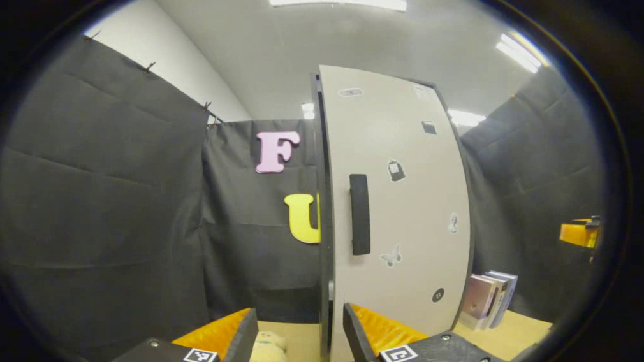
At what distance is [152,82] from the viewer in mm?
712

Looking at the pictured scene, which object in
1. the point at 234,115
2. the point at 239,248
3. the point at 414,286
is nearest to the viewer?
the point at 414,286

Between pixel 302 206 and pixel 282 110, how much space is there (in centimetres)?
249.4

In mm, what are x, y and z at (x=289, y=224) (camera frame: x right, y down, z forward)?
(-181, 277, 1103)

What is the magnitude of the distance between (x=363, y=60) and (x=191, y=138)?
2.187 meters

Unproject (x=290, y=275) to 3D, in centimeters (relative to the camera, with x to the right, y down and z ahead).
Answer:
(-15.6, 56.8, 96.2)

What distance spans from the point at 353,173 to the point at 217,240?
0.920 metres

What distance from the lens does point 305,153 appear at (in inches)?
52.99

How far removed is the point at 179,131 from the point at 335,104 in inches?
38.87

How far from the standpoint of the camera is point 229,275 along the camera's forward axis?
91.5cm

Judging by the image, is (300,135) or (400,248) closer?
(400,248)

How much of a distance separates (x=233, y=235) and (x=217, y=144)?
2.349 ft

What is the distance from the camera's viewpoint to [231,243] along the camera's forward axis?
38.73 inches

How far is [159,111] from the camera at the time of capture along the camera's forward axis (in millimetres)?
793

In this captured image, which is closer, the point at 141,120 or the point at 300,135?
the point at 141,120

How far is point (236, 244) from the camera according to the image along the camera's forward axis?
98.7cm

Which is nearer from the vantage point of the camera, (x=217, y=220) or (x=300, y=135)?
(x=217, y=220)

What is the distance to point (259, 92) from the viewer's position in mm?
2595

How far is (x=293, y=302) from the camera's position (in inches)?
35.56

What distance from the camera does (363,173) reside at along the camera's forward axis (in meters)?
0.457

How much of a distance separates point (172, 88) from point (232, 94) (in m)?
1.706

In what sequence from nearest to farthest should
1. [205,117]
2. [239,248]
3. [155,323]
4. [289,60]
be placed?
1. [155,323]
2. [239,248]
3. [205,117]
4. [289,60]

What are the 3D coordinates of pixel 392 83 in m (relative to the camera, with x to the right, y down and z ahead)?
(0.229, -0.349, 0.545)
